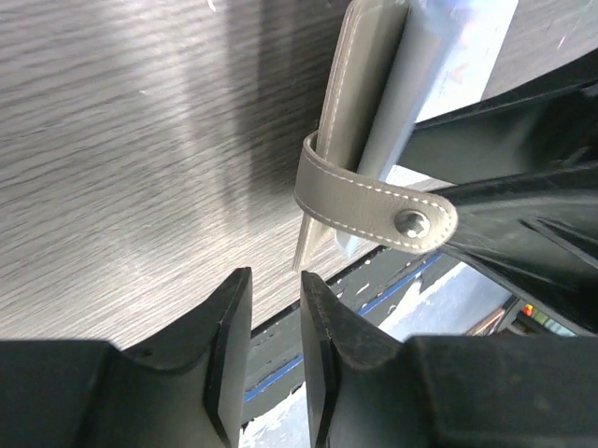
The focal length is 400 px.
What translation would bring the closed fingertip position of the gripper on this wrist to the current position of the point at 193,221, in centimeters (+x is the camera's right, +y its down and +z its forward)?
(-3.2, -2.0, 1.1)

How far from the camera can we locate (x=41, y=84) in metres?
0.10

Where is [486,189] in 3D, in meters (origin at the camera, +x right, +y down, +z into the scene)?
(0.054, -0.010, 0.118)

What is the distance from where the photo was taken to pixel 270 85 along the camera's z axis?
148 millimetres

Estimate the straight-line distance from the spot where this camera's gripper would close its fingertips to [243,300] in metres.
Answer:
0.03

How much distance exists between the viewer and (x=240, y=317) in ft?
0.36

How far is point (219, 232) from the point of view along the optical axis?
17.3cm

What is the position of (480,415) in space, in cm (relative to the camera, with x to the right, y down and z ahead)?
(1.4, 1.5, 3.1)

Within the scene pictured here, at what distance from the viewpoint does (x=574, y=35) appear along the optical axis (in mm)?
305

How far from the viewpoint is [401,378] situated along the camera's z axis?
3.9 cm

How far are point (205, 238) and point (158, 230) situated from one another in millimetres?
23

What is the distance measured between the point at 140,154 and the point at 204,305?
2.28 inches

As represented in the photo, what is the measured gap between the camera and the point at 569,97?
0.14 m

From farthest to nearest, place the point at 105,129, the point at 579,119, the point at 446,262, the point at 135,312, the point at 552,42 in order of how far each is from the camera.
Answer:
1. the point at 446,262
2. the point at 552,42
3. the point at 135,312
4. the point at 579,119
5. the point at 105,129

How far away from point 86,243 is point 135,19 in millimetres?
73

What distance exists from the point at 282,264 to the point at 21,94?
0.14 metres

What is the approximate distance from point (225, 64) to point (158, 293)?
0.10 metres

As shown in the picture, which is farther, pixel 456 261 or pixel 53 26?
pixel 456 261

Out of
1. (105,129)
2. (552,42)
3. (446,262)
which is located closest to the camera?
(105,129)

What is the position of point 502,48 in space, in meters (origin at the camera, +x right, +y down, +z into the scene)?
(0.121, -0.105, 0.246)

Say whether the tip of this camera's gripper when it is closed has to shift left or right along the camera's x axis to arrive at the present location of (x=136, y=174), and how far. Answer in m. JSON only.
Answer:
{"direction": "left", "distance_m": 0.044}

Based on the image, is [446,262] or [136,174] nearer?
[136,174]

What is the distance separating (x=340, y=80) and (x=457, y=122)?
0.05 meters

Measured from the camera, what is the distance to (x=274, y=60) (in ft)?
0.47

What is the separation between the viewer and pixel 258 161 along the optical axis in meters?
0.17

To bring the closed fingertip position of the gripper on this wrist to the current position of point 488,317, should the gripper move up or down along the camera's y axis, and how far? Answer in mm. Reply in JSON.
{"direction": "down", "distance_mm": 148}

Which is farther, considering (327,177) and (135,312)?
(135,312)
